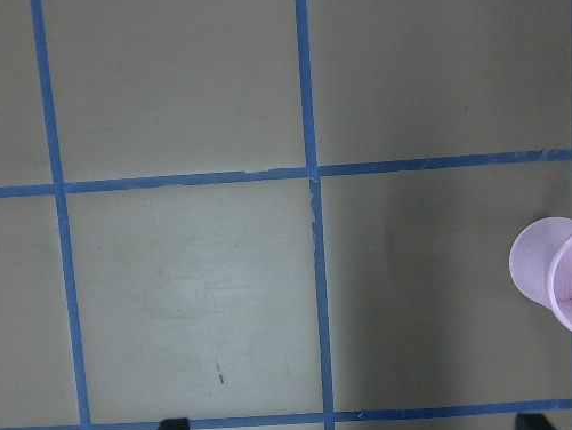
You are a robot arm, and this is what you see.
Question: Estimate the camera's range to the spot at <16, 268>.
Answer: I'd say 516 millimetres.

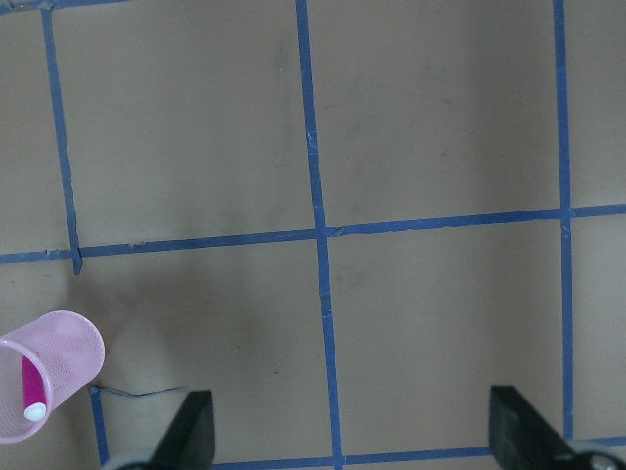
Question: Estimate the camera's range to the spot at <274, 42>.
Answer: I'd say 428 millimetres.

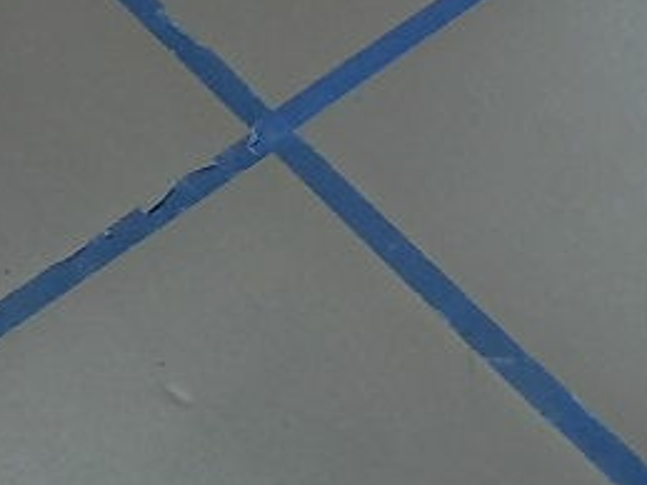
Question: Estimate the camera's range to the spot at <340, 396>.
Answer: I'd say 314 millimetres.

